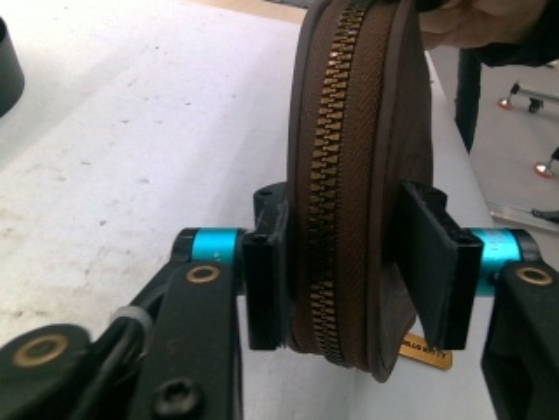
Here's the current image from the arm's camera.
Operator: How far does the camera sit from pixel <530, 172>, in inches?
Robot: Its depth is about 53.3 inches.
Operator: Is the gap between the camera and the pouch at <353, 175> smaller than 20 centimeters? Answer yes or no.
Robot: yes
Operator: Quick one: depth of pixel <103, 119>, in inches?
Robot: 9.2 inches.
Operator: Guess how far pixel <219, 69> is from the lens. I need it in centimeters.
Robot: Its depth is about 30.1 centimeters.
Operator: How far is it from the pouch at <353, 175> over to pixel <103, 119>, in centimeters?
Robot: About 19.6 centimeters apart.
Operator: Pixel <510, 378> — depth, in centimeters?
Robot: It's about 6.7 centimeters away.
